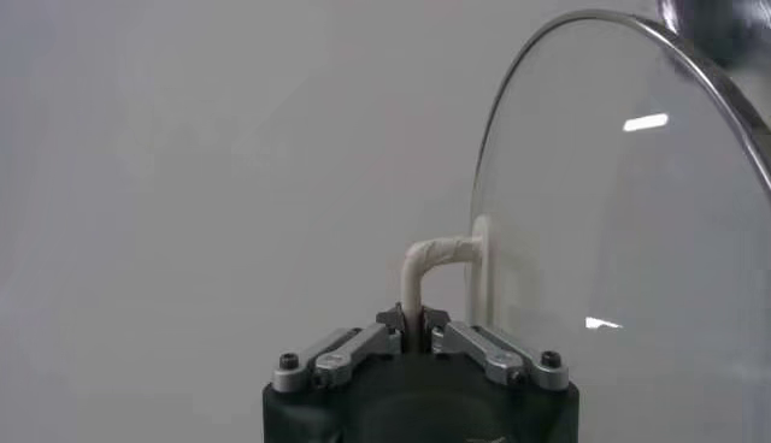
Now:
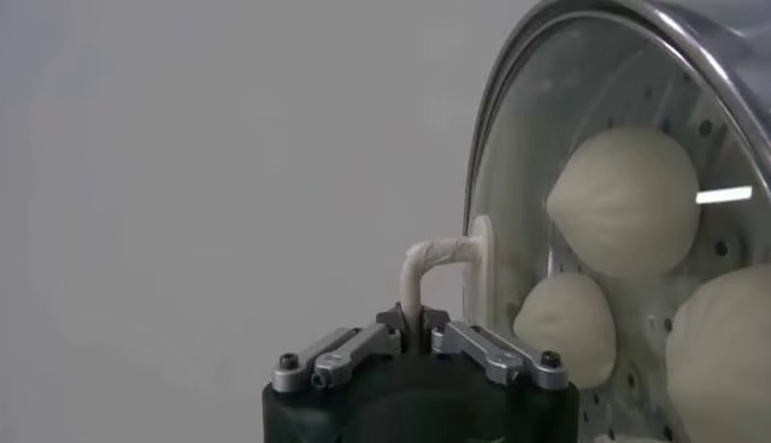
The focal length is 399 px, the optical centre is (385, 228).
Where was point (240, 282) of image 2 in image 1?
[424, 59]
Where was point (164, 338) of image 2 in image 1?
[360, 100]
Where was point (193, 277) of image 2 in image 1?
[386, 53]
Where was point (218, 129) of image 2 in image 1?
out of view
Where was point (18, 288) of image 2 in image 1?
[260, 53]
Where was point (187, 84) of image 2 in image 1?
out of view
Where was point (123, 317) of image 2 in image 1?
[330, 81]
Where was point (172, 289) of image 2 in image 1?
[369, 61]
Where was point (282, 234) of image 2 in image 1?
[463, 21]
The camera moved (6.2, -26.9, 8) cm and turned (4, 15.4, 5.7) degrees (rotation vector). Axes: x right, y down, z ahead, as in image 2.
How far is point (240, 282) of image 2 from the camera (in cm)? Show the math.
Match in image 1: (424, 59)
Lens distortion: small
Corrected for the turn = (424, 59) rotated by (-4, -15.4, -5.7) degrees = (301, 91)
Disparity in y = 91 - 282 = -191 px
Pixels from centre = 91 - 228 = -137 px
Depth = (focal length · move down - pixels from centre · move ahead) / disparity = (399 · (-26.9) - (-137) · 8) / (-191) = (-10733.1 - (-1096)) / (-191) = -9637.1 / (-191) = 50.5 cm
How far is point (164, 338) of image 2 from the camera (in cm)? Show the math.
Match in image 1: (360, 100)
Lens distortion: small
Corrected for the turn = (360, 100) rotated by (-4, -15.4, -5.7) degrees = (237, 132)
Disparity in y = 132 - 338 = -206 px
Pixels from centre = 132 - 228 = -96 px
Depth = (focal length · move down - pixels from centre · move ahead) / disparity = (399 · (-26.9) - (-96) · 8) / (-206) = (-10733.1 - (-768)) / (-206) = -9965.1 / (-206) = 48.4 cm
